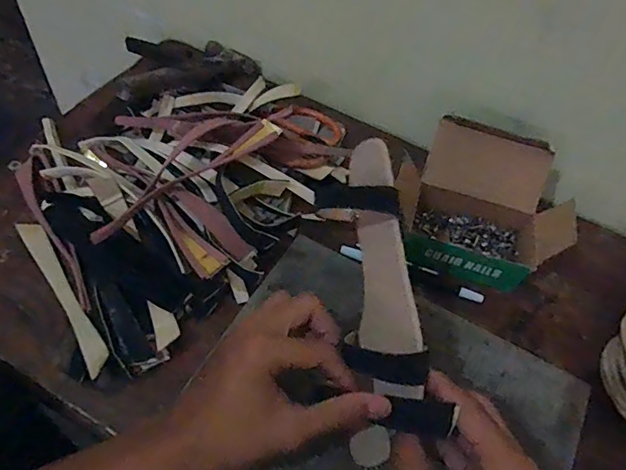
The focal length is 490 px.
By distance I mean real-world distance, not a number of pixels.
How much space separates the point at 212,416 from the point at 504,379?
10.47 inches

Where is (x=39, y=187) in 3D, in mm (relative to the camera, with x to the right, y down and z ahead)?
(-277, -48, 488)

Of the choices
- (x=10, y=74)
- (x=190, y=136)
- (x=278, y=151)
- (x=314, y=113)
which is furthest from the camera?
(x=10, y=74)

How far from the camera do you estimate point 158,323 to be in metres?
0.423

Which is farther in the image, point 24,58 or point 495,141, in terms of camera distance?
point 24,58

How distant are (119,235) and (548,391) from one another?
0.407 meters

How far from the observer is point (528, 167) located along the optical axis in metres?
0.499

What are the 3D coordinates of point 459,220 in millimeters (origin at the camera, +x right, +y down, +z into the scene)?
(157, -16, 532)

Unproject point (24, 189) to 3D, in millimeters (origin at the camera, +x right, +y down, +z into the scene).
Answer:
(-298, -47, 498)

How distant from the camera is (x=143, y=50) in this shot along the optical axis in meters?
0.672

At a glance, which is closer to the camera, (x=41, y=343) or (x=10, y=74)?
(x=41, y=343)

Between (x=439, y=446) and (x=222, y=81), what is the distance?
49.3 centimetres

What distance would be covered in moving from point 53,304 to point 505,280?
1.392 feet

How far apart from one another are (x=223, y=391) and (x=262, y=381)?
2.4 cm

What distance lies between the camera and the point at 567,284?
518 millimetres

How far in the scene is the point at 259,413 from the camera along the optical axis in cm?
29.9

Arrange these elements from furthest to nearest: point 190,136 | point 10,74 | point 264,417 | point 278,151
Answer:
point 10,74 → point 278,151 → point 190,136 → point 264,417

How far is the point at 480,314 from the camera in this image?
49.4 centimetres

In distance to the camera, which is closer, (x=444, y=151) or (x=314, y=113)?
(x=444, y=151)

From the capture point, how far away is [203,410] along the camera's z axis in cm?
29.7

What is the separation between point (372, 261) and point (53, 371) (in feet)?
0.923

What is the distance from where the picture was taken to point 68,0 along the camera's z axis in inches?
31.14

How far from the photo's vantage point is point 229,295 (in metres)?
0.459
